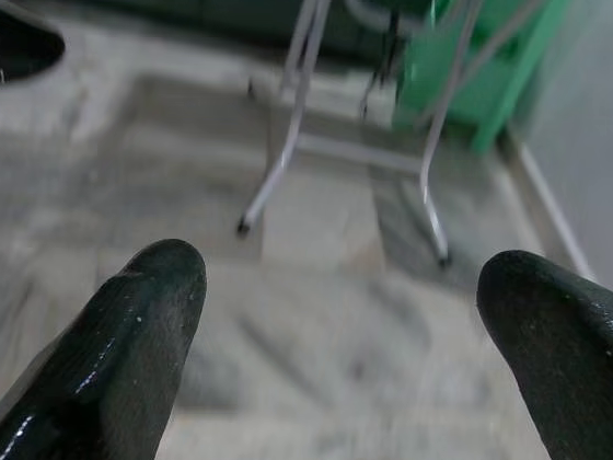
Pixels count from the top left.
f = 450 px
(1) Give me the depth of point (272, 190).
A) 1009 millimetres
B) 519 millimetres
Solution: A
(2) which is nearer, point (325, 447) or point (193, 282)
A) point (193, 282)
B) point (325, 447)
Solution: A
(3) Judging by depth only, is point (323, 424) nearer to the viewer than point (275, 249)?
A) No
B) Yes
Solution: B
(4) Depth reading at point (525, 366)?
A) 58 millimetres
B) 41 millimetres
C) 83 millimetres
D) 29 millimetres
Solution: C
(5) Distance from camera to point (453, 399): does it exceed 500 millimetres?
A) Yes
B) No
Solution: A
